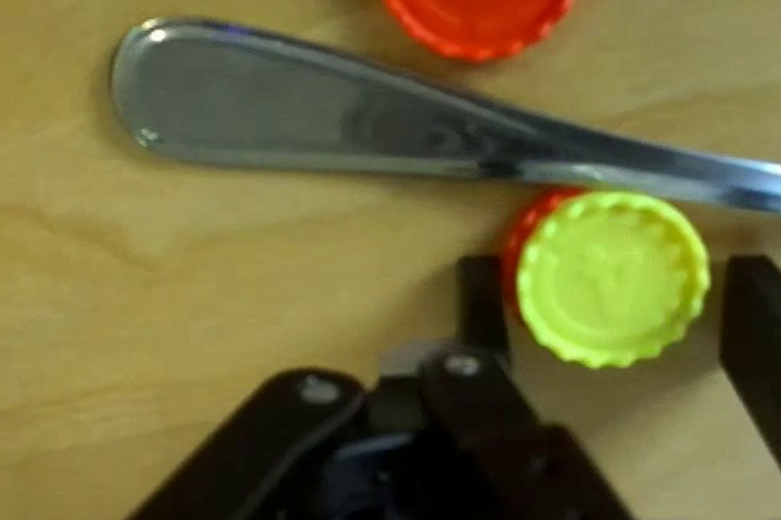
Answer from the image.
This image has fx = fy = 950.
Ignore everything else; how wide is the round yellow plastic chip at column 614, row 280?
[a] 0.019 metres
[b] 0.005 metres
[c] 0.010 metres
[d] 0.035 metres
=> d
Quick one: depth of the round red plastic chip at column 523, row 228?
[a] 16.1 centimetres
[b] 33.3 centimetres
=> a
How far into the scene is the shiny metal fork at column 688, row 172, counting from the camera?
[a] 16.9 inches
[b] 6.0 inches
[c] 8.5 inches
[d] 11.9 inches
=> b
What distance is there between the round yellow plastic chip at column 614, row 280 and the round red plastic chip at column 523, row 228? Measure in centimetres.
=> 1.8 centimetres
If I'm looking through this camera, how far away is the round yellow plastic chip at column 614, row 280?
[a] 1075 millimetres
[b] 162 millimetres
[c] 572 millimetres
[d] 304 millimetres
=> b
